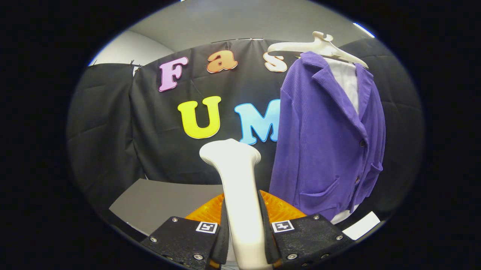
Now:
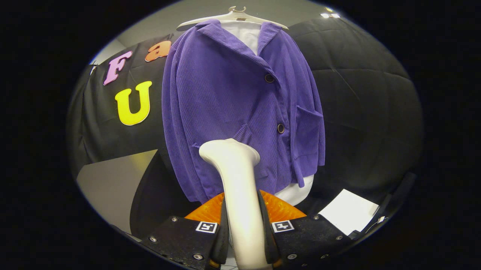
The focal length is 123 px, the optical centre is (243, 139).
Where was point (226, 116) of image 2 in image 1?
[330, 173]
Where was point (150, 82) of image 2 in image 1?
[219, 98]
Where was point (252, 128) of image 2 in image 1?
[341, 179]
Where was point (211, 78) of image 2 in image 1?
[329, 143]
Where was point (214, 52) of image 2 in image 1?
[333, 115]
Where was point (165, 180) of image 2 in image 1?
hidden
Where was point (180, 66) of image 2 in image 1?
[306, 127]
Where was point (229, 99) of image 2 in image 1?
[336, 160]
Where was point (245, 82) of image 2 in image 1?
[348, 147]
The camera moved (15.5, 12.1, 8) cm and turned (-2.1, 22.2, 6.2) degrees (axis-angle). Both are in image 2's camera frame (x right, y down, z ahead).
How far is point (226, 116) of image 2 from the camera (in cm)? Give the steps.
Match in image 1: (330, 173)
Lens distortion: too large to triangulate
Depth ≈ 23.5 cm
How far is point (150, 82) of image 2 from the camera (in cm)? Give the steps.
Match in image 1: (219, 98)
Lens distortion: too large to triangulate
Depth ≈ 55.1 cm
